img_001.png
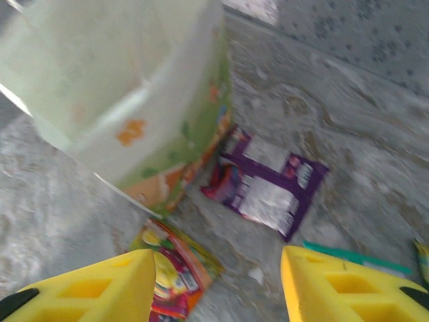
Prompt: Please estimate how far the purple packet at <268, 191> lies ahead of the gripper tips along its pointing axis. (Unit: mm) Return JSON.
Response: {"value_mm": 256}

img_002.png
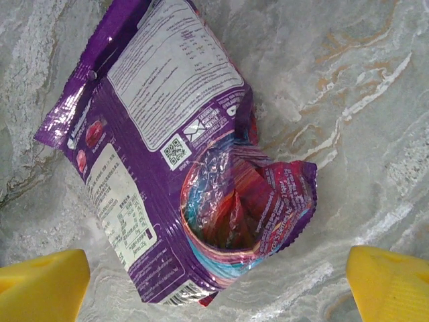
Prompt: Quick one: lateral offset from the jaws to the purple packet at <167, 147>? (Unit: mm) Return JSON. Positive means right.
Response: {"right_mm": -22}

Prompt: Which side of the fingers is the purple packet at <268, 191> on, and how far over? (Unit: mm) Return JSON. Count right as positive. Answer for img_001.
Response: {"right_mm": 77}

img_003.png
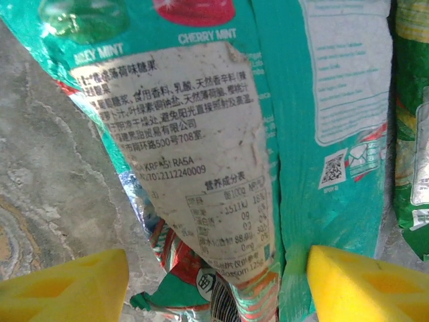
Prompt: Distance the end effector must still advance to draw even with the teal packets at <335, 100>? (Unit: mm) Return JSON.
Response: {"value_mm": 5}

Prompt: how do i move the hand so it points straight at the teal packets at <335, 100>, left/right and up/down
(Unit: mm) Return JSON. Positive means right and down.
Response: {"right_mm": 33, "down_mm": -56}

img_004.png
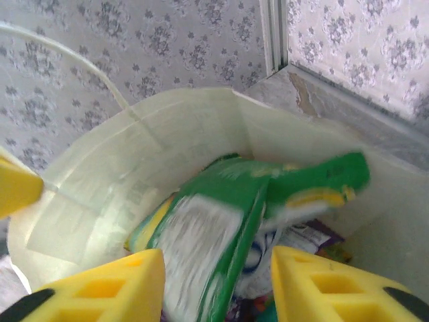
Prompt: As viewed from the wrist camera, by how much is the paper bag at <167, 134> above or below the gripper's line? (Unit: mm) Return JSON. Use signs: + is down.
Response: {"down_mm": -4}

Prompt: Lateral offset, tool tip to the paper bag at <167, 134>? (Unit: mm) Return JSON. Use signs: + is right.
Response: {"right_mm": -37}

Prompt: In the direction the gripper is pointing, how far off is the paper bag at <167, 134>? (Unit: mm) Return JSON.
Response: {"value_mm": 124}

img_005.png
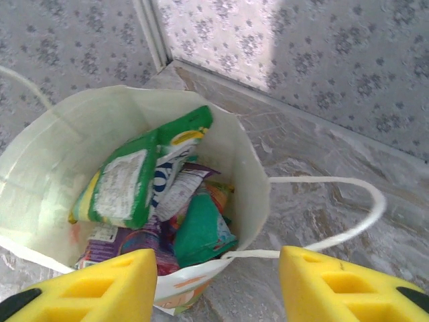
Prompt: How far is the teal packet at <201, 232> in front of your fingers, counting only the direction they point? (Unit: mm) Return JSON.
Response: {"value_mm": 158}

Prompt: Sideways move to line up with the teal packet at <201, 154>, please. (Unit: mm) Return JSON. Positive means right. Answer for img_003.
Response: {"right_mm": -4}

